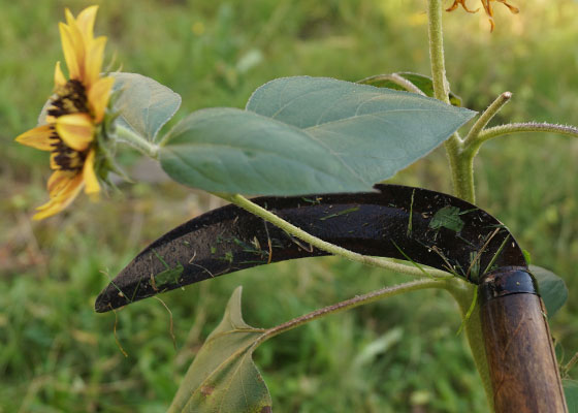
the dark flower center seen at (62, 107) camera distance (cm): 46.6
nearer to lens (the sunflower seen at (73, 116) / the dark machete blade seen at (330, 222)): sunflower
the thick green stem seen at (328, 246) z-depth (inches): 20.0
